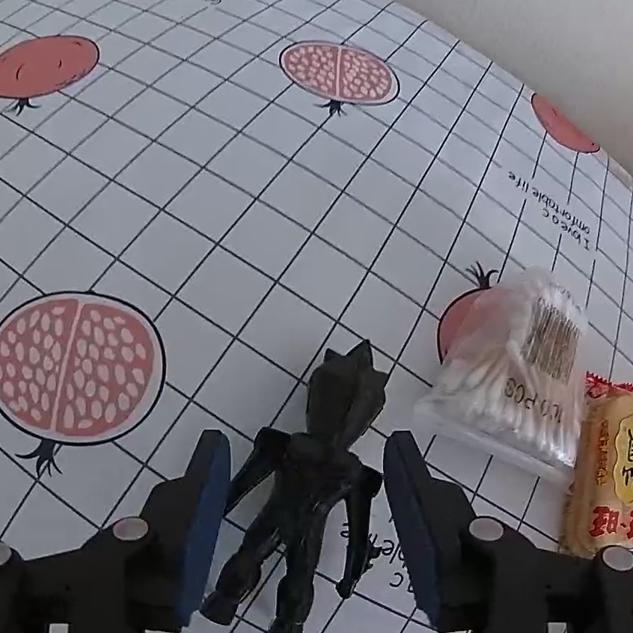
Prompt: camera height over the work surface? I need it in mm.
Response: around 166 mm

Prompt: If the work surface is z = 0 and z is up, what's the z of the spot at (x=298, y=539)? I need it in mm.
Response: around 27 mm

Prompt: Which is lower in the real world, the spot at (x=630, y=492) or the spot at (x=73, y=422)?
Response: the spot at (x=73, y=422)

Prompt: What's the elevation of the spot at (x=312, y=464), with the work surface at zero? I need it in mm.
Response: around 28 mm

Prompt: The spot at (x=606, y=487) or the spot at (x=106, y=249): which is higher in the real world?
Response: the spot at (x=606, y=487)

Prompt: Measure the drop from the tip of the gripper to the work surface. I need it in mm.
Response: around 34 mm

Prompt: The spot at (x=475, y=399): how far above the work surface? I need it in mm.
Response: around 30 mm

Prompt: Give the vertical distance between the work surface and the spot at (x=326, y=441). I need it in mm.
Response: around 28 mm

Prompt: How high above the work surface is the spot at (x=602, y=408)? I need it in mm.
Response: around 20 mm

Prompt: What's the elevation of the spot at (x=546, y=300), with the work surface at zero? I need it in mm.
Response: around 38 mm

